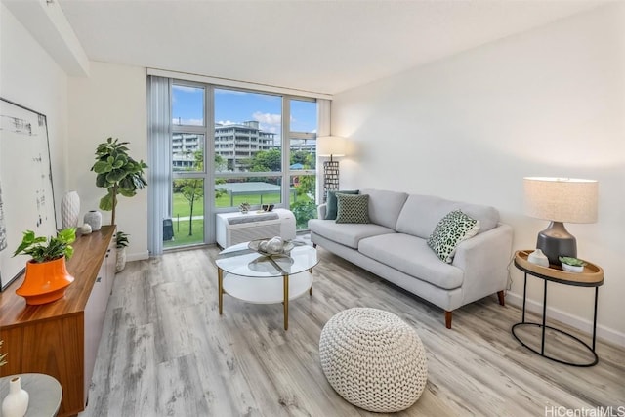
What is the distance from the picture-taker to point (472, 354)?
6.91ft

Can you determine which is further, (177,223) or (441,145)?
(177,223)

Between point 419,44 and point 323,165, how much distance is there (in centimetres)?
261

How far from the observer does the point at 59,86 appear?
3086 mm

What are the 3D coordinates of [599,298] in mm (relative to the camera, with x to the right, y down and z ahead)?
(2231, 699, 2367)

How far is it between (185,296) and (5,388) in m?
1.86

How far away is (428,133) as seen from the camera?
3.65m

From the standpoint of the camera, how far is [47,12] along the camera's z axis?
2.04 m

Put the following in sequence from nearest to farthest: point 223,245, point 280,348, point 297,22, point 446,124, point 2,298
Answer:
point 2,298, point 280,348, point 297,22, point 446,124, point 223,245

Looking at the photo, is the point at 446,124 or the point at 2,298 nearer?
the point at 2,298

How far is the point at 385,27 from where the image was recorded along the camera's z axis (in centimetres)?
266

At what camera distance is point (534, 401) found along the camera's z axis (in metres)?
1.68

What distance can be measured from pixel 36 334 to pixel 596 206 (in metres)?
3.34

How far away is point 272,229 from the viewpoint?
4406 mm

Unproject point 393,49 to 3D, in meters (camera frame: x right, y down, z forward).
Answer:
(0.84, -1.66, 3.16)

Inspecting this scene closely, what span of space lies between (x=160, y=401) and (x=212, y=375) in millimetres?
303

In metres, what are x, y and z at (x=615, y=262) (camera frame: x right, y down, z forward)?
(2.26, 0.40, 2.27)

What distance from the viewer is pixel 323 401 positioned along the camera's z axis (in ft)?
5.49

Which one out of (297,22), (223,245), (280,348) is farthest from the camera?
(223,245)

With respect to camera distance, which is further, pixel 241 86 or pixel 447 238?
pixel 241 86

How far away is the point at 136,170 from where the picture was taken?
131 inches

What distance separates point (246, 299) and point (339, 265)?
5.53 feet

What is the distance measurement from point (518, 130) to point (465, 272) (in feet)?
4.75
